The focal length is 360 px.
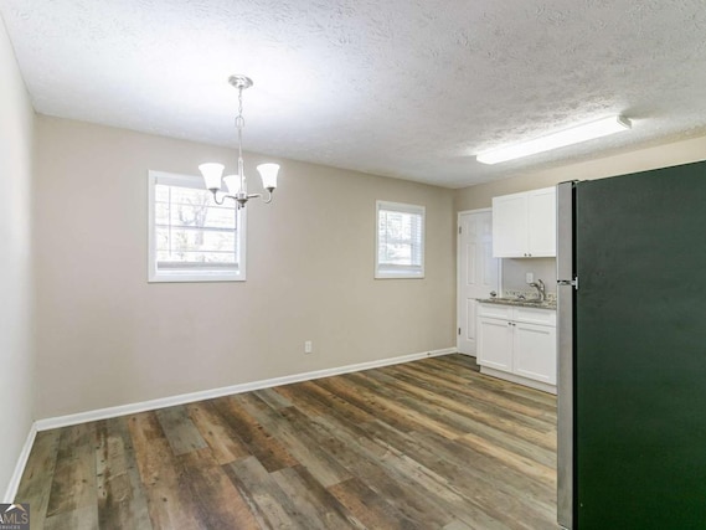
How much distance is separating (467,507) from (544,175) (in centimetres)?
405

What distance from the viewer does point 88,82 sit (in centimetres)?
241

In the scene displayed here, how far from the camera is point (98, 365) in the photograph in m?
3.13

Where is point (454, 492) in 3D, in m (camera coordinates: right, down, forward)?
(0.61, 1.37, 2.19)

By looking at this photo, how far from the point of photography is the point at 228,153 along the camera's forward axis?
3.78 metres

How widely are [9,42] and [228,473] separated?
9.27 feet

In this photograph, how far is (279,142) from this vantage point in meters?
3.60

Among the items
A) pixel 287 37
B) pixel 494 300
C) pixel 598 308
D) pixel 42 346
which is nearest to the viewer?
pixel 598 308

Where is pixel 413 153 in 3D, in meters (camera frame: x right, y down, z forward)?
(0.66, -1.23, 3.97)

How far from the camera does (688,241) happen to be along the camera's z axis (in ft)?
4.22

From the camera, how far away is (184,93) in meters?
2.58

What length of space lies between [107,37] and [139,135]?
5.03 ft

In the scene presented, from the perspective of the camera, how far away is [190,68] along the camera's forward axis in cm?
225

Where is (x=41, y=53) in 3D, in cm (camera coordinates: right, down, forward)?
(-183, -124, 209)

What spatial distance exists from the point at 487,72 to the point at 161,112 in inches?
97.3

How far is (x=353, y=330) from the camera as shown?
15.5 ft

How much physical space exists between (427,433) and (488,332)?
2.09 metres

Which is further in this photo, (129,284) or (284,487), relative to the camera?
(129,284)

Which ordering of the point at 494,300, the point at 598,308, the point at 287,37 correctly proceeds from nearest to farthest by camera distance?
the point at 598,308, the point at 287,37, the point at 494,300

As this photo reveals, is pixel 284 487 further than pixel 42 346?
No

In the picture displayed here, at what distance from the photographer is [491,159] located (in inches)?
161

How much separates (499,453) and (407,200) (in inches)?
139

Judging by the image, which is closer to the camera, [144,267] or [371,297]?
[144,267]
